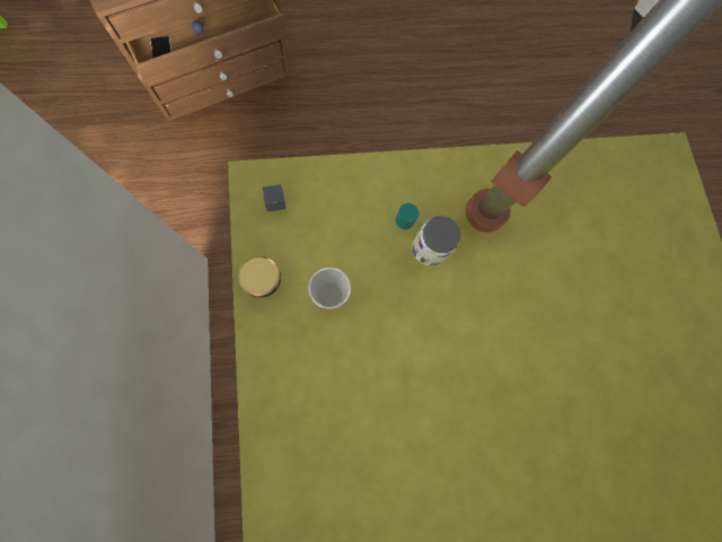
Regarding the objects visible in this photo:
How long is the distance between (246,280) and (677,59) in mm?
2628

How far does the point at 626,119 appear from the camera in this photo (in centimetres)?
198.9

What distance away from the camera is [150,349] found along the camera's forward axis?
105.1 centimetres

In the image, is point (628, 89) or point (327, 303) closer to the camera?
point (628, 89)

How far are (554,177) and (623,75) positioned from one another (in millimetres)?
454

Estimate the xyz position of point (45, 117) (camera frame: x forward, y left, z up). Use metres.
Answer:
(1.750, 1.427, 0.692)

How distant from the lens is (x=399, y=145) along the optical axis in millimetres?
1855

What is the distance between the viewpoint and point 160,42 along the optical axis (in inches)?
58.02

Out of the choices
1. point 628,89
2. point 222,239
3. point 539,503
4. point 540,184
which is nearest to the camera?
point 628,89

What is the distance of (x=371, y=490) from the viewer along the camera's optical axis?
761 mm

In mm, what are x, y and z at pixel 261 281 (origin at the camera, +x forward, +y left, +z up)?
(805, 208, -22)

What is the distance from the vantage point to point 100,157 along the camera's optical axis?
5.666ft

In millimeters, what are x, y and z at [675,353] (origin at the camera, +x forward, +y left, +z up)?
(874, -709, -187)

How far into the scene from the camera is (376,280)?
33.88 inches

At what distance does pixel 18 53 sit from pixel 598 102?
2445 millimetres

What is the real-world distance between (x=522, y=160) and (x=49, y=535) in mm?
1021

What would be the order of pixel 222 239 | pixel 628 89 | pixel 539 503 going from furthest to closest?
pixel 222 239 → pixel 539 503 → pixel 628 89

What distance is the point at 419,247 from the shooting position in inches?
32.35

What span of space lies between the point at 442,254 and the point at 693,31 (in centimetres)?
47.3

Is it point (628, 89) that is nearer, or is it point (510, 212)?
point (628, 89)

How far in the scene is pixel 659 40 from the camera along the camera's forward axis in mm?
475

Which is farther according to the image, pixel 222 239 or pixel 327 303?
pixel 222 239

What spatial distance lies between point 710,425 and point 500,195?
685 millimetres
